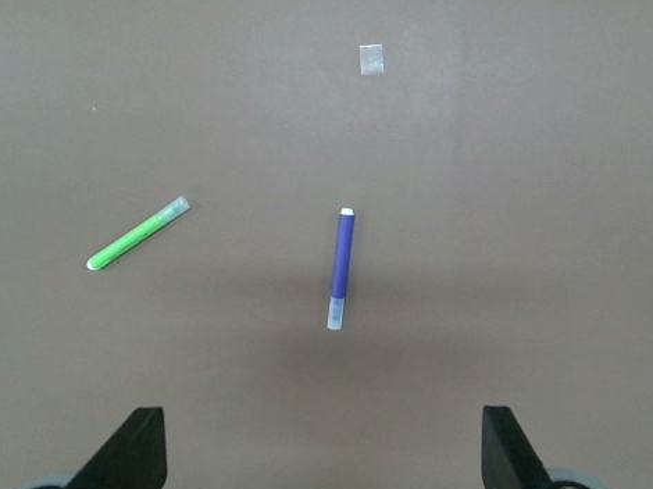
The approach-axis offset between the TCP and the purple pen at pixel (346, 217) is 40.9 centimetres.
Seen from the hand camera, aiming at the purple pen calls for a shift up.
